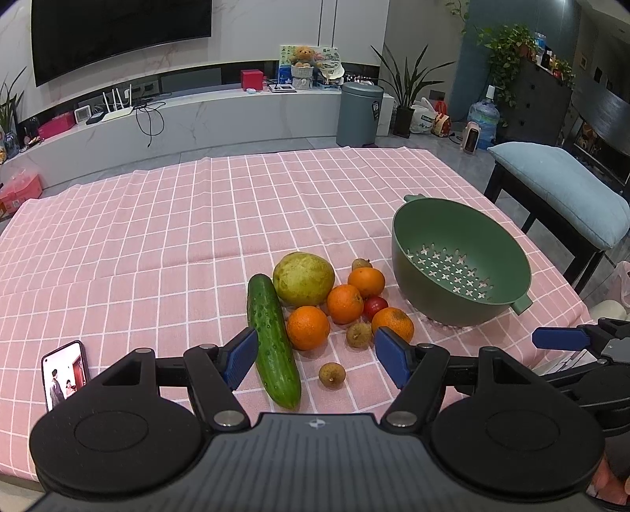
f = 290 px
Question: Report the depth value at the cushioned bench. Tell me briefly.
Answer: 516 millimetres from the camera.

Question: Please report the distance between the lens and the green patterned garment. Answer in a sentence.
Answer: I can't find the green patterned garment in this picture.

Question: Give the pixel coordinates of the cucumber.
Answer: column 274, row 343

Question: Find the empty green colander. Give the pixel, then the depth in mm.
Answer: column 461, row 268, 418 millimetres

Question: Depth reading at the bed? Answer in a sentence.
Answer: This photo doesn't show any bed.

